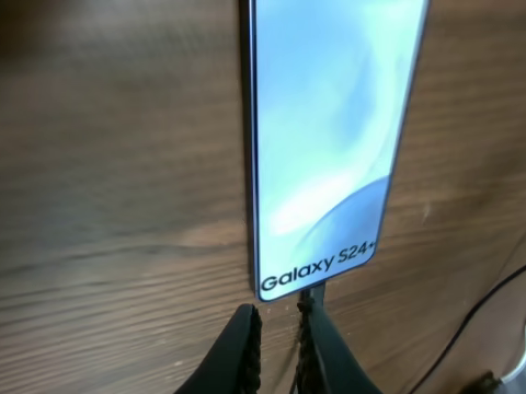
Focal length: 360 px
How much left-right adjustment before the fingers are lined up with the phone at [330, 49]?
right 22 mm

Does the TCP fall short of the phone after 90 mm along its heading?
no

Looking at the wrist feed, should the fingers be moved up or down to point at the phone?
up

